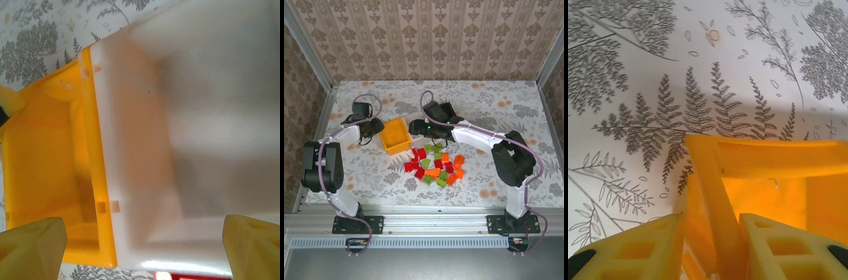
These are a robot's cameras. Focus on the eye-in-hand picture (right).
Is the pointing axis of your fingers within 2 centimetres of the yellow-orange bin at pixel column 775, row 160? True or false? false
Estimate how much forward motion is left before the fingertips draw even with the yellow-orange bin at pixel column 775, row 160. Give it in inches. 1.4 inches
